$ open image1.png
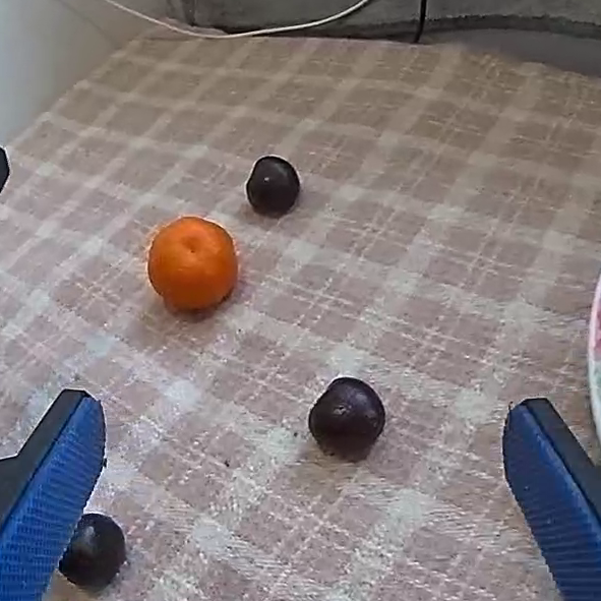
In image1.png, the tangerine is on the left.
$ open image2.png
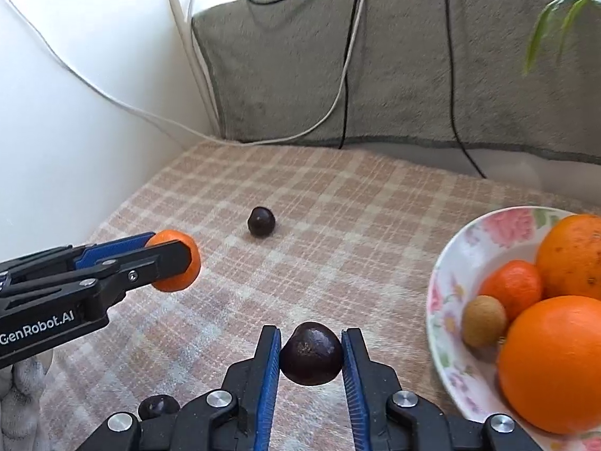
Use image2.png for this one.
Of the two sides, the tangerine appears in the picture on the right.
